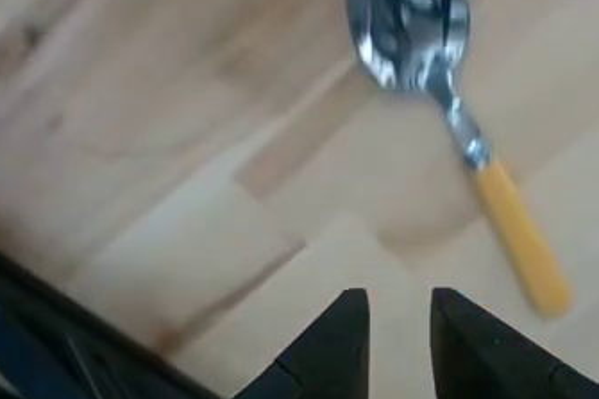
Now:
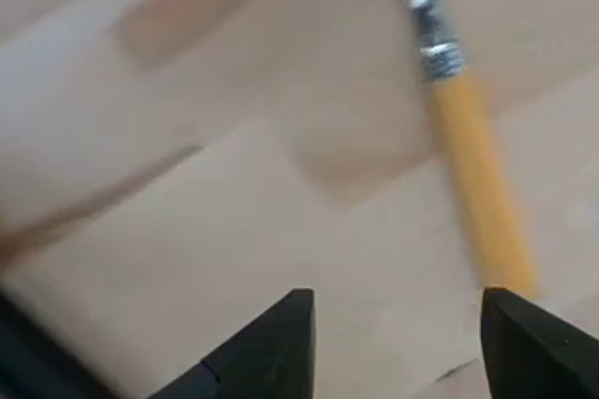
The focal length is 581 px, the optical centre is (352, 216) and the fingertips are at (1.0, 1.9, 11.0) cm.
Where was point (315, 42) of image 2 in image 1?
[381, 157]
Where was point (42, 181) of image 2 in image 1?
[192, 290]
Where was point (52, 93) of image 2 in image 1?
[194, 229]
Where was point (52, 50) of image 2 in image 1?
[192, 201]
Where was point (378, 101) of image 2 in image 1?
[432, 188]
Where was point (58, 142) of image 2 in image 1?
[201, 261]
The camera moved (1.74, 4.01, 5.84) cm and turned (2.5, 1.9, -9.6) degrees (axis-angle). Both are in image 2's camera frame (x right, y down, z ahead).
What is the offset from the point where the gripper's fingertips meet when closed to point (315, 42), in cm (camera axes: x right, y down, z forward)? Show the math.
Same point in image 1: (381, 157)
Lens distortion: small
Corrected for the turn = (381, 157) rotated by (-2.5, -1.9, 9.6) degrees = (369, 186)
Shift in y = 186 - 42 = 144 px
Pixels from centre = 186 - 216 = -30 px
Depth = (focal length * move down - pixels from centre * move ahead) / shift = (581 * 4.01 - (-30) * 5.84) / 144 = (2329.81 - (-175.2)) / 144 = 2505.01 / 144 = 17.4 cm
Right of the camera = (x - centre x) * depth / focal length = (315 - 352) * 17.4 / 581 = -1.1 cm
Down from the camera = (y - centre y) * depth / focal length = (42 - 216) * 17.4 / 581 = -5.2 cm
Offset = (right, down, depth) - fingertips = (-1.1, -5.2, 17.4) - (1.0, 1.9, 11.0) = (-2.1, -7.1, 6.4) cm
Between the fingers? no
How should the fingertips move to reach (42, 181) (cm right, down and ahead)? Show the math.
Same point in image 1: (192, 290)
Lens distortion: small
Corrected for the turn = (192, 290) rotated by (-2.5, -1.9, 9.6) degrees = (158, 287)
Shift in x = 158 - 42 = 116 px
Pixels from centre = 158 - 352 = -194 px
Depth = (focal length * move right - pixels from centre * move ahead) / shift = (581 * 1.74 - (-194) * 5.84) / 116 = (1010.94 - (-1132.96)) / 116 = 2143.9 / 116 = 18.5 cm
Right of the camera = (x - centre x) * depth / focal length = (42 - 352) * 18.5 / 581 = -9.9 cm
Down from the camera = (y - centre y) * depth / focal length = (181 - 216) * 18.5 / 581 = -1.1 cm
Offset = (right, down, depth) - fingertips = (-9.9, -1.1, 18.5) - (1.0, 1.9, 11.0) = (-10.9, -3.0, 7.5) cm
Between the fingers? no
